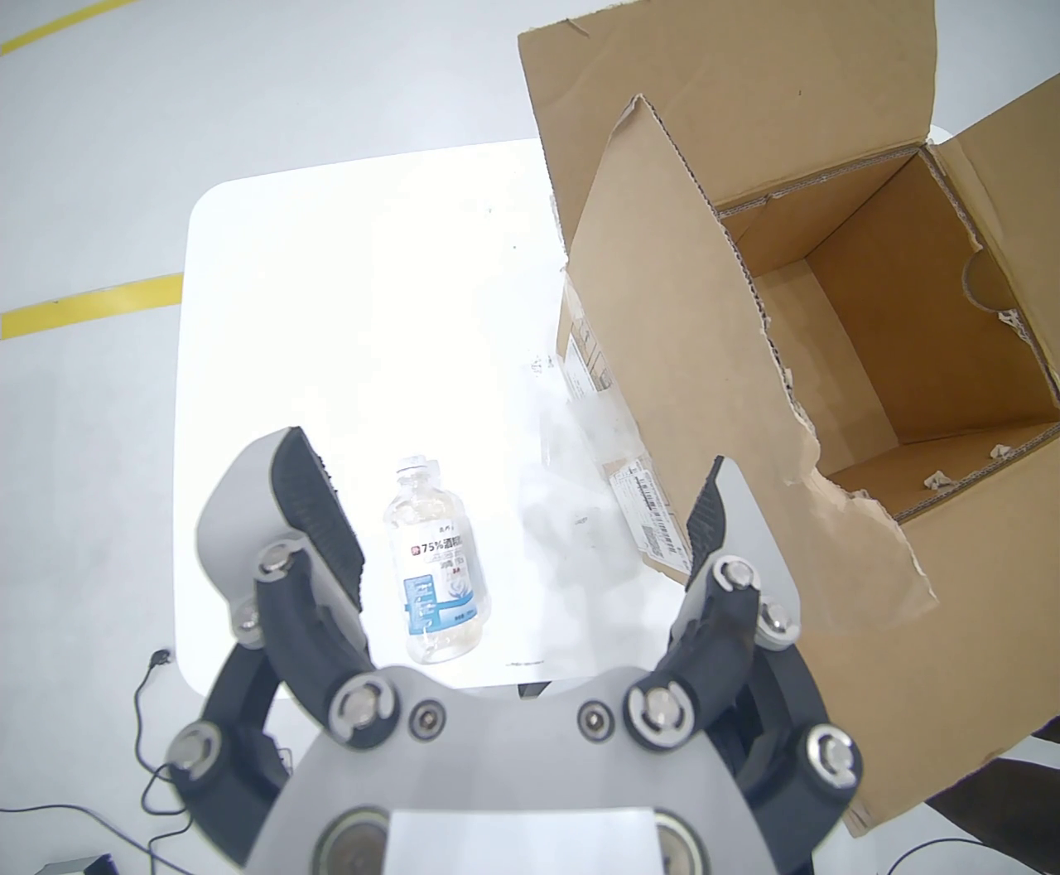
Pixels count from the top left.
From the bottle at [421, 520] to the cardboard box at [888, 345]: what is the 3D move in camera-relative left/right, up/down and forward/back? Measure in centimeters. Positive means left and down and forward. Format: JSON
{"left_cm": -45.3, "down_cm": -16.5, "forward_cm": 2.5}

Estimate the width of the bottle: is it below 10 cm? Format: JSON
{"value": true}

